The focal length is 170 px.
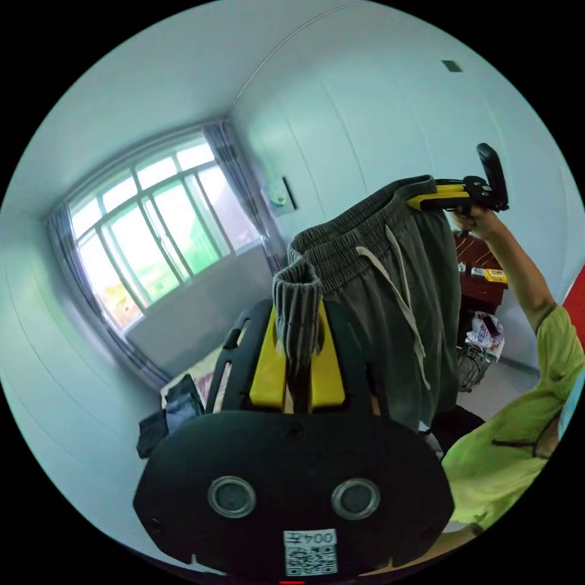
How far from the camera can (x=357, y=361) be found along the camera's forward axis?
0.075m

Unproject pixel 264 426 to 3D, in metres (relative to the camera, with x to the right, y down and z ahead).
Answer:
(-0.010, 0.042, 0.046)

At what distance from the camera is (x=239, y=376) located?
6.8 centimetres

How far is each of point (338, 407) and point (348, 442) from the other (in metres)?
0.018

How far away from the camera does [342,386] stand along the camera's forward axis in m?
0.066

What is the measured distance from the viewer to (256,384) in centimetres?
6.6

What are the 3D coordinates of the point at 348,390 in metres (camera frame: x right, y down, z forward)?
(0.022, 0.039, 0.063)

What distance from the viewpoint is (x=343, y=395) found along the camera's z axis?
0.204 ft

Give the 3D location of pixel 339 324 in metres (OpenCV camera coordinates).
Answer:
(0.025, 0.015, 0.094)

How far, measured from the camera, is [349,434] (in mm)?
44

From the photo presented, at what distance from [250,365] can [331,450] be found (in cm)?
4.8

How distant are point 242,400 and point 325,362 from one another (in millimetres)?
40

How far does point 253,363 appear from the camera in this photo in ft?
0.242

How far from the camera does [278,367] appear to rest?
0.242 ft

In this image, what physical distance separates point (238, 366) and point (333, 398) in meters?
0.044

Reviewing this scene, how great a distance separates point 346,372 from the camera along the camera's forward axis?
7.1 centimetres
